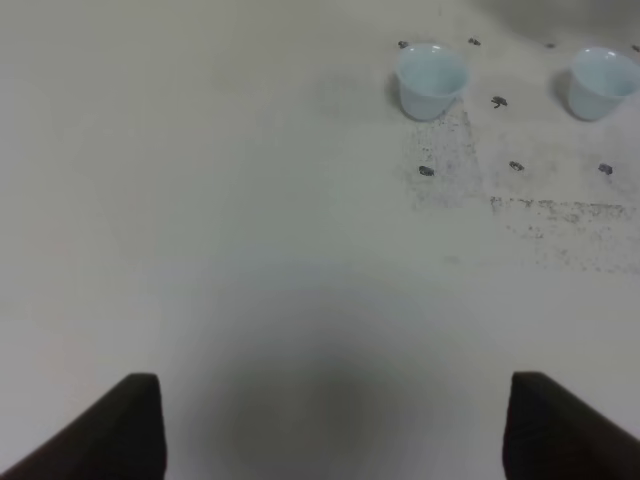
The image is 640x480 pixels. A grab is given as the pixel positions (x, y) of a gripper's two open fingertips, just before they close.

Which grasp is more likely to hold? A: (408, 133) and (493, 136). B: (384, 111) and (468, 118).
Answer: B

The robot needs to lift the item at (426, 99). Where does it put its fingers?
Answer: [[377, 83], [474, 106]]

